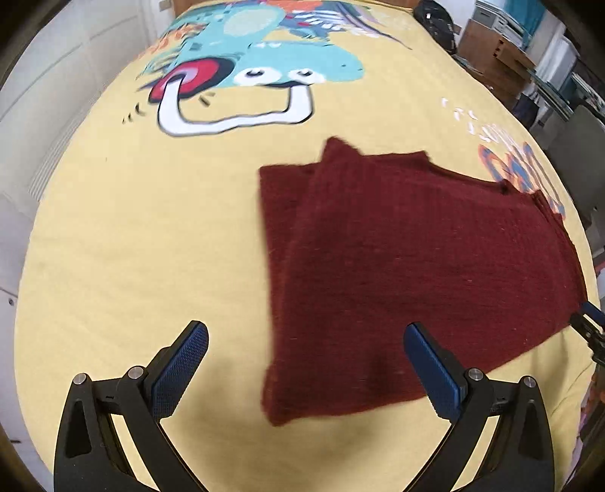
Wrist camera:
Between the maroon knit sweater seen at (408, 273) and point (497, 268), the distance is 12.3 cm.
The distance between the lens and the maroon knit sweater seen at (408, 273) is 17.5 cm.
The yellow dinosaur bedspread seen at (132, 246) sits 19.1 cm from the camera.
Weighing point (497, 268) against point (199, 156) for camera distance, the nearer is point (497, 268).
Between point (317, 79) and point (355, 380), the greater distance from the camera belongs to point (317, 79).
Comparing how far point (281, 335) and point (224, 309) are from the camera, the nearer is point (281, 335).
The camera's distance to point (216, 326) comes out to 17.3 cm.
